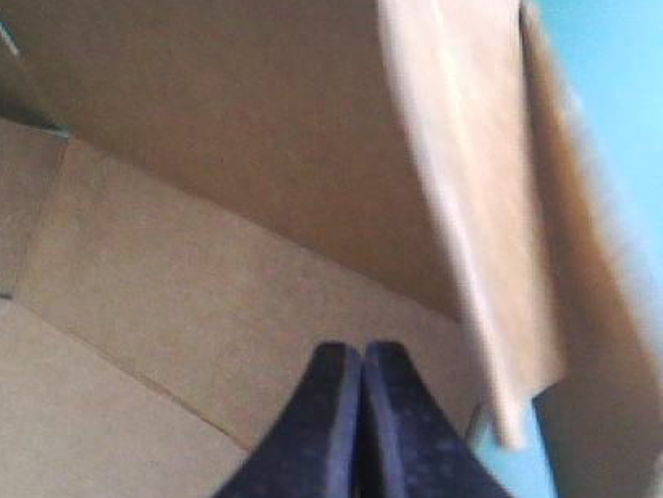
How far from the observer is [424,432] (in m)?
0.093

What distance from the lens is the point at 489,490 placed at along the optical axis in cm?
8.2

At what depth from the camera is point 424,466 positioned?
0.282 feet

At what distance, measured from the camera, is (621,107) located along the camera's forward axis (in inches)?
19.72

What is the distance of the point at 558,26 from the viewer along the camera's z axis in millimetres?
533

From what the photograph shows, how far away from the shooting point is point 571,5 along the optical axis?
1.768ft
